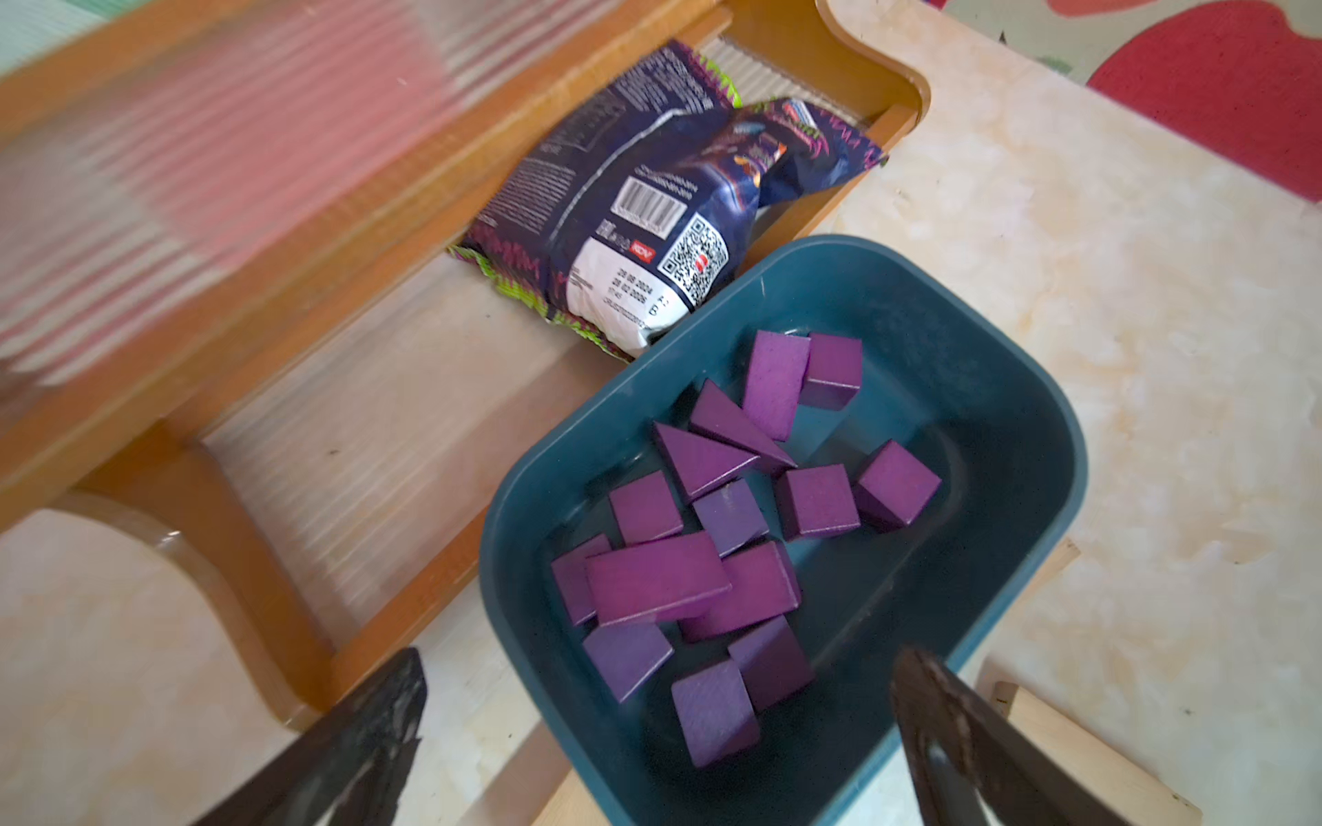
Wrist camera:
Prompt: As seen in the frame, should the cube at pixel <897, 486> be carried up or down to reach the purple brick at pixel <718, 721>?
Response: down

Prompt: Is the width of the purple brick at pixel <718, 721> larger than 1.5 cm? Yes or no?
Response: yes

